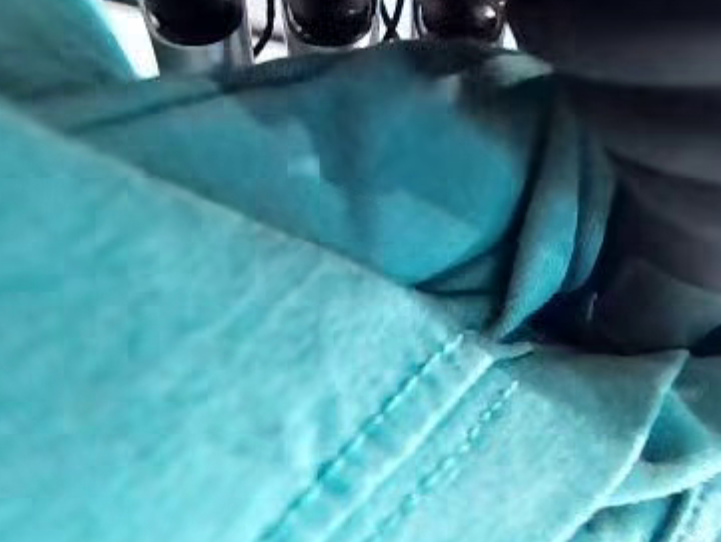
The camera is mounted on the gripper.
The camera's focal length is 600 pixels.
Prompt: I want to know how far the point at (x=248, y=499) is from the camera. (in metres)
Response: approx. 0.074 metres

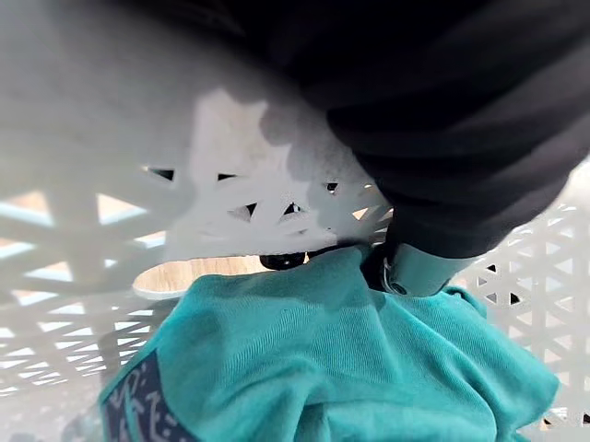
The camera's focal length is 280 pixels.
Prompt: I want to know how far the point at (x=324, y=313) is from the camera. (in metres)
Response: approx. 0.105 metres

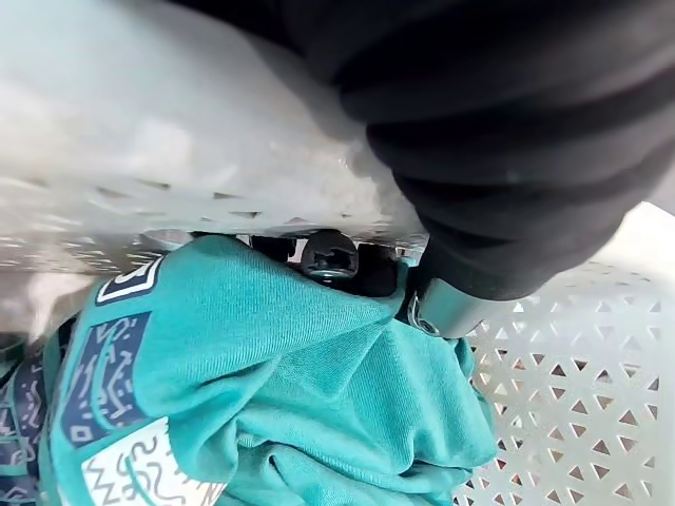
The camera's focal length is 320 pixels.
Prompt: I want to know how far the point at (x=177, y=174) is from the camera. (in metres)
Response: approx. 0.066 metres

